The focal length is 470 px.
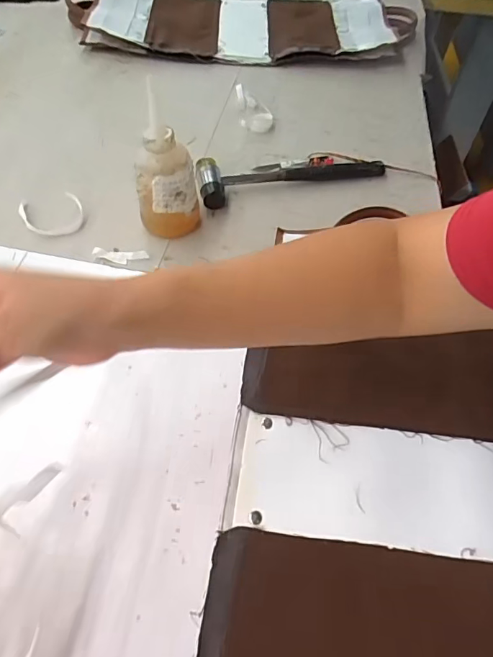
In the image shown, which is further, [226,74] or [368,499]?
[226,74]

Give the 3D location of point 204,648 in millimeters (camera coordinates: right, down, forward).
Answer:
(-26, 201, 314)

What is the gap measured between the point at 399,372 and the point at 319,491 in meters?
0.127

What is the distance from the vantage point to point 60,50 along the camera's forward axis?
74.2 centimetres

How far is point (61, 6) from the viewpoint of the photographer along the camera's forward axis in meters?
0.817

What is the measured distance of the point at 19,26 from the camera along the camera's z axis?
775mm

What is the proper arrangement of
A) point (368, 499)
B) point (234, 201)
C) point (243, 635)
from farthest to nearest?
point (234, 201), point (368, 499), point (243, 635)

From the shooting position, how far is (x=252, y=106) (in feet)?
2.207

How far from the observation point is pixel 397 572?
1.116 ft

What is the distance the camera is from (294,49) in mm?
743

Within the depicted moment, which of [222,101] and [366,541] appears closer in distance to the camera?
[366,541]

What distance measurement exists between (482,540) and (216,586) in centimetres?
19.3

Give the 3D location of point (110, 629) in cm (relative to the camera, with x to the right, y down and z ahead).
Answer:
(-8.8, 19.4, 32.5)

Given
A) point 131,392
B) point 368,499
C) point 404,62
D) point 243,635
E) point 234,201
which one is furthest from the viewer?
point 404,62

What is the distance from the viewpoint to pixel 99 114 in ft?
2.079

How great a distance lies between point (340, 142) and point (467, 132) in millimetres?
1090

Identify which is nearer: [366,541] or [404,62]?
[366,541]

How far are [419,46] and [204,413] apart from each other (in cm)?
74.3

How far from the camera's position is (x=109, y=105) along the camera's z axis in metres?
0.645

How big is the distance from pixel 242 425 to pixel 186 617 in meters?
0.136

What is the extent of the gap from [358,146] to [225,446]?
46.9 centimetres

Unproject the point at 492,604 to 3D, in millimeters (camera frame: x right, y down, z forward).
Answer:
(168, 186, 330)

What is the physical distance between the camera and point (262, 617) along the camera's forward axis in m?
0.326
